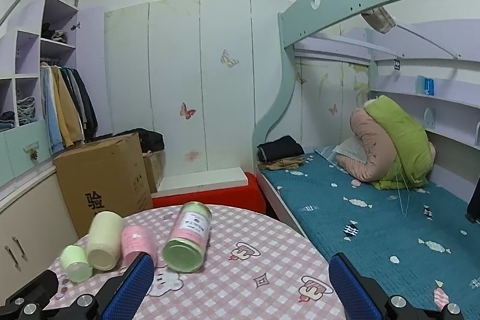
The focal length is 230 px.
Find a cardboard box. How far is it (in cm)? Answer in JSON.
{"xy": [154, 160], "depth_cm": 147.1}
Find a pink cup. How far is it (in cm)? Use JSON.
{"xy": [138, 239], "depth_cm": 35.0}
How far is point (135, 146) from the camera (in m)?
1.17
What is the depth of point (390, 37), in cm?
123.9
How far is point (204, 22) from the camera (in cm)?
132.5
